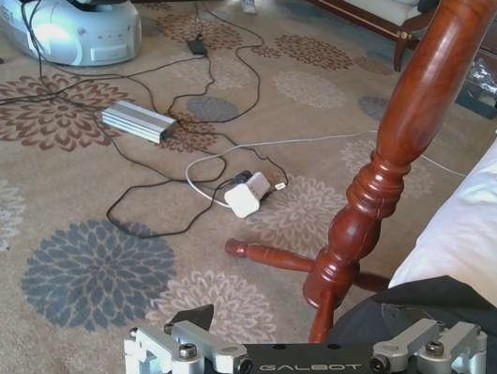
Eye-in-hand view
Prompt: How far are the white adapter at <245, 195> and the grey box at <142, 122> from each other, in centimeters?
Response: roughly 57.5 cm

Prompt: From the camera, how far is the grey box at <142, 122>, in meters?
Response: roughly 1.433 m

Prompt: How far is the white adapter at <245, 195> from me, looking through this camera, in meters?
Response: roughly 1.194 m

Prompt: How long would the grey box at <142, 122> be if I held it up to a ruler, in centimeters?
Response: roughly 25.8 cm

